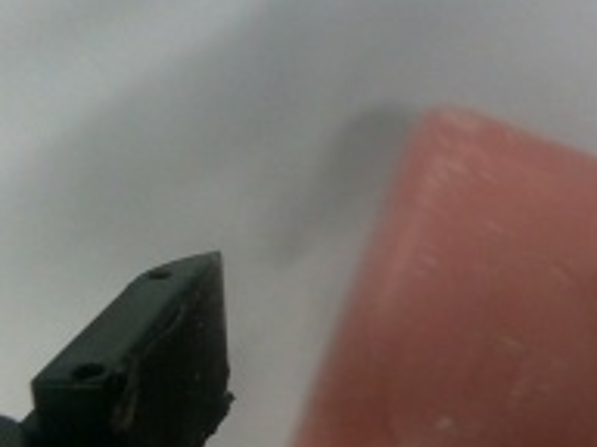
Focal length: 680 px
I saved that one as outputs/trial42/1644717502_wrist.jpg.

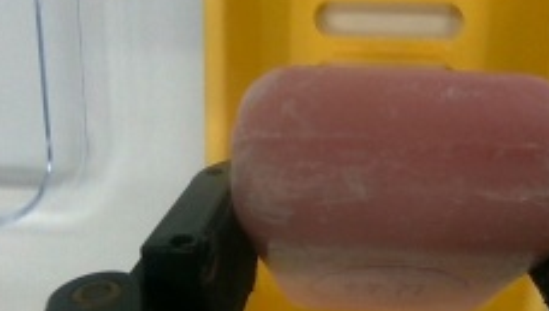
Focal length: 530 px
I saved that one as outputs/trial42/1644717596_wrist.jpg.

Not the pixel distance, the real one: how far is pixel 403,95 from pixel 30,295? 17.7 centimetres
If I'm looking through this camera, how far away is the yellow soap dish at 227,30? 13.7 centimetres
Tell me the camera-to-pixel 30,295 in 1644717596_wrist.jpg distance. 20.3 centimetres
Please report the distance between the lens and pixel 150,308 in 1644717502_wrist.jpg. 8.4 centimetres
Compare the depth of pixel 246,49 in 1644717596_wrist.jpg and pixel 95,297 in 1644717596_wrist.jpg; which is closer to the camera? Pixel 95,297 in 1644717596_wrist.jpg
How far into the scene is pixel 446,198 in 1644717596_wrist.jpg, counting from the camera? 6.4 centimetres
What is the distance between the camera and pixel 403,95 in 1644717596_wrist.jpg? 7.7 centimetres
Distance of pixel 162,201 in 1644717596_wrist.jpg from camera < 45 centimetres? Yes
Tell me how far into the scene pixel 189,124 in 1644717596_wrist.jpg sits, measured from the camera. 17.8 centimetres
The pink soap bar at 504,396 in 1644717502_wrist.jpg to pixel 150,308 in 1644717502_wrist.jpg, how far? 5.5 centimetres
